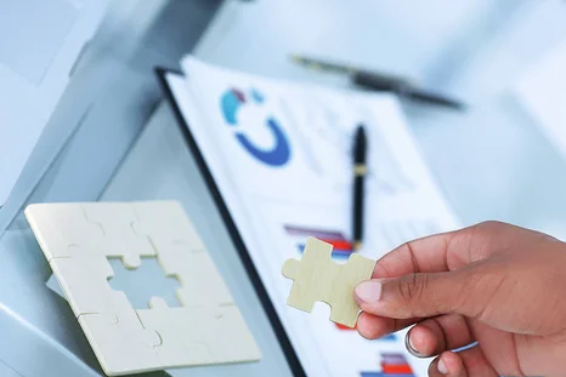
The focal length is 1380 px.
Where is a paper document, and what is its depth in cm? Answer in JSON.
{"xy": [315, 196], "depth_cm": 83.6}
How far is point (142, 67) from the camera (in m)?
0.843
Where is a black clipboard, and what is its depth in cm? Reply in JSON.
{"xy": [294, 359], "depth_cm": 74.3}
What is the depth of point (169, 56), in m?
0.863
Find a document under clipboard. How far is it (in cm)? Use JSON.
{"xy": [262, 258], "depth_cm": 77.3}
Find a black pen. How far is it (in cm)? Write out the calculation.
Pixel: (379, 81)
Endpoints: (292, 56), (464, 106)
Size in pixels = √((464 - 292)² + (106 - 56)²) = 179 px
Real size ≈ 12.6 cm
Depth = focal length · real size / size in pixels = 1380 · 12.6 / 179 = 97.1 cm
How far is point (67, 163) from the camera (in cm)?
74.9
